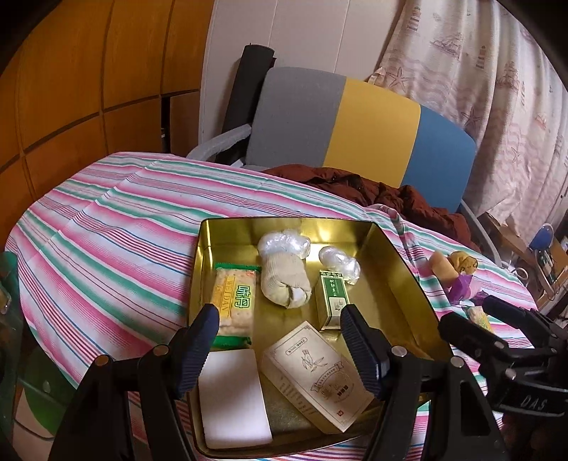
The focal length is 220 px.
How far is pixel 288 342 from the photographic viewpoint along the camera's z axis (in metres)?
0.170

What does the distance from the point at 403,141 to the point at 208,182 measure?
0.848m

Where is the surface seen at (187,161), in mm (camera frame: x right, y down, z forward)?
(-251, -238, 530)

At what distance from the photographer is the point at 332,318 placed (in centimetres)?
22.2

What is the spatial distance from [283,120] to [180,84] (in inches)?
25.82

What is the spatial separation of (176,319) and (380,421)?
0.764ft

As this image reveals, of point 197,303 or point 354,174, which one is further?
point 354,174

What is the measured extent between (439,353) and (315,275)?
20.4cm

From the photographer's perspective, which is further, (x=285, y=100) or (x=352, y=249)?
(x=285, y=100)

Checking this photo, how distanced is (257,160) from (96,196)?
2.545 feet

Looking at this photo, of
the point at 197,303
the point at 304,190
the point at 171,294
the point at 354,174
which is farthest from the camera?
the point at 354,174

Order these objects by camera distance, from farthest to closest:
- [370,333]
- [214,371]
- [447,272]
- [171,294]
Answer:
1. [447,272]
2. [171,294]
3. [214,371]
4. [370,333]

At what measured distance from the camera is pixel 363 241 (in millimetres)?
357

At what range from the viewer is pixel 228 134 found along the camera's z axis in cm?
79.6

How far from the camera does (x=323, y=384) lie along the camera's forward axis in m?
0.144

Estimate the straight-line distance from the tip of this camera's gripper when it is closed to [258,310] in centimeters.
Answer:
12.7

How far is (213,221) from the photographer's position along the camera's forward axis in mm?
284

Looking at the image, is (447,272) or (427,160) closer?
(447,272)

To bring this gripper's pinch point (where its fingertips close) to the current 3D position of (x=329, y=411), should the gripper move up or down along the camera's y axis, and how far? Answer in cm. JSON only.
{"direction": "down", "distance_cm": 8.7}

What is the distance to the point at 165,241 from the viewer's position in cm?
30.6

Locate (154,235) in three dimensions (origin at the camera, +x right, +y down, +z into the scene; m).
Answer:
(-0.200, -0.021, 0.312)

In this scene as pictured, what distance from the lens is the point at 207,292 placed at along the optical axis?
252mm

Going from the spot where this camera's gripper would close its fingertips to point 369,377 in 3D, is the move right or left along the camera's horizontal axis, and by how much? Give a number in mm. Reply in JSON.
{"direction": "right", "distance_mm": 37}

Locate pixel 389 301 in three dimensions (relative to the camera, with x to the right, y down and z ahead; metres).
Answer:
(0.160, 0.078, 0.284)

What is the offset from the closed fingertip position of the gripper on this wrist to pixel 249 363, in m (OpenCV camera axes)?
(-0.027, 0.072, 0.050)

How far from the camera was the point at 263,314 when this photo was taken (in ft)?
0.810

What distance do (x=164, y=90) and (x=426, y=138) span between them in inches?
51.04
